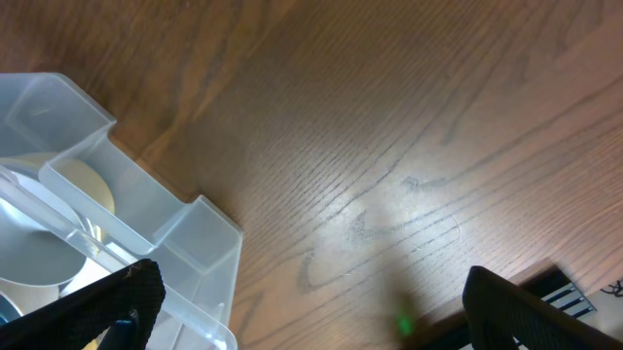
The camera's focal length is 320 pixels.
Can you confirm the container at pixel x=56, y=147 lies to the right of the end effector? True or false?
false
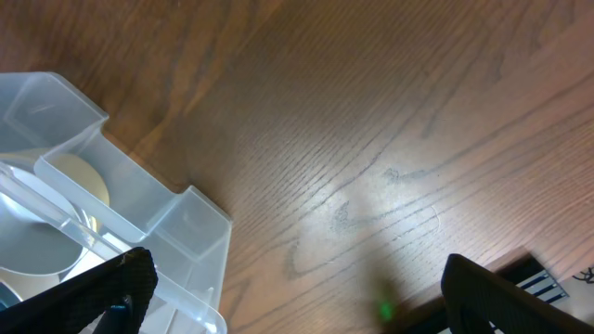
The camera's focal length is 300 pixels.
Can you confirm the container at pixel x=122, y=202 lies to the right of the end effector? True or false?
false
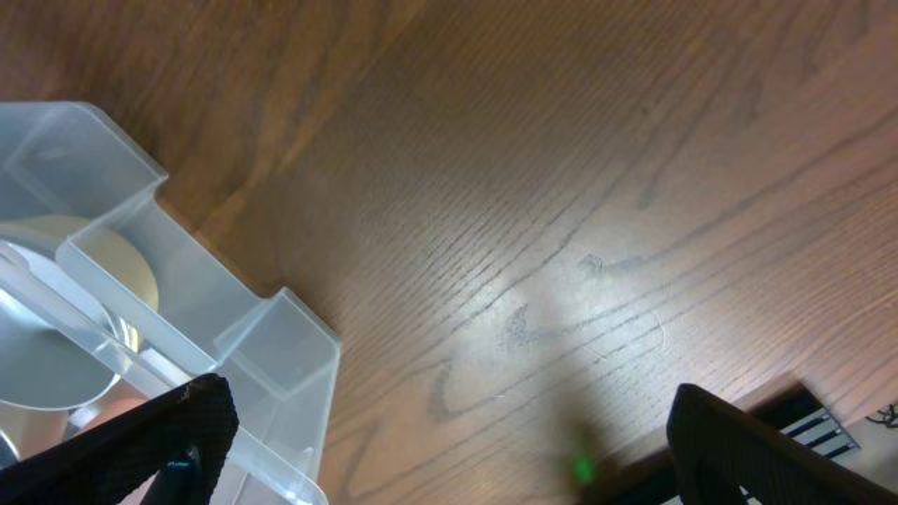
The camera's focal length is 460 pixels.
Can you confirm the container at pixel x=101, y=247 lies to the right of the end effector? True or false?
false
